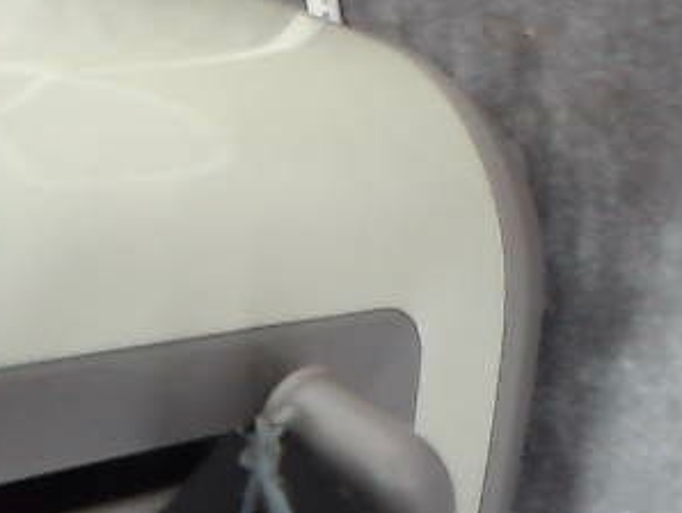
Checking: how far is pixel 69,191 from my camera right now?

12.4 cm.

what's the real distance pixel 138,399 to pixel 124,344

0.8 cm.

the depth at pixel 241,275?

13.4 cm.

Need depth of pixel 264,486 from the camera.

11.1 cm.

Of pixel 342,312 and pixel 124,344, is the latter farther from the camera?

Nope.

